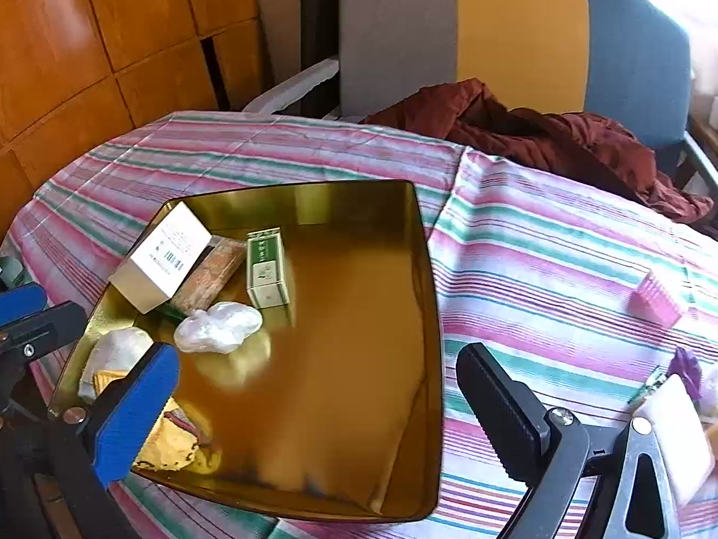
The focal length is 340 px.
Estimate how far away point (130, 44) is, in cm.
78.1
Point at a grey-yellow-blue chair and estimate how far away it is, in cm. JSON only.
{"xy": [519, 34], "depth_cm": 62.4}
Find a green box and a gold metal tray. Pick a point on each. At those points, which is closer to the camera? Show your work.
Green box: pixel (267, 268), depth: about 28.1 cm
Gold metal tray: pixel (373, 409), depth: about 21.0 cm
Comparison: 21.0 < 28.1
Closer: gold metal tray
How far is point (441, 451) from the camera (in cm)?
13.4
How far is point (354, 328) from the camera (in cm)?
26.1
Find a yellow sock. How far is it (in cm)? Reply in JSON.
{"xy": [173, 441], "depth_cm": 16.8}
